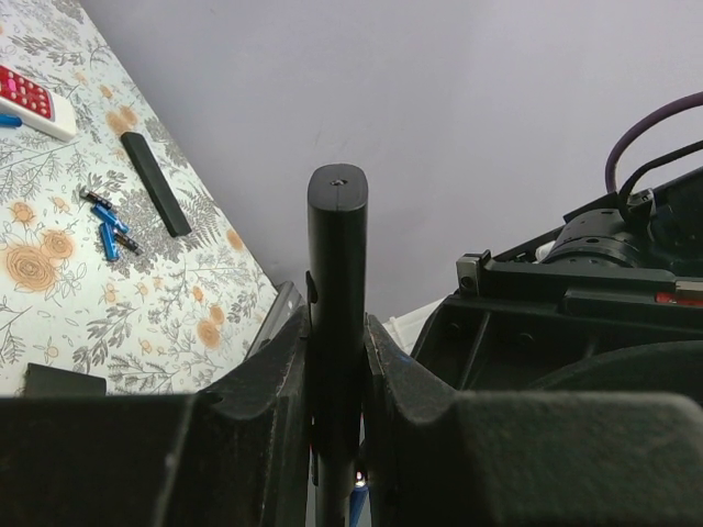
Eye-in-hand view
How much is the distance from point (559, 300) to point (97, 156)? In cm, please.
roughly 52.7 cm
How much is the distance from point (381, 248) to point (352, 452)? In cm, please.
roughly 67.0 cm
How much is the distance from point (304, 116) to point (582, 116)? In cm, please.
roughly 43.7 cm
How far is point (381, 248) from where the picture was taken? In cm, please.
roughly 78.1 cm
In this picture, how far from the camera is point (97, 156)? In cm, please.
roughly 50.6 cm
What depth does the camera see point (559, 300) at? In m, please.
roughly 0.166 m
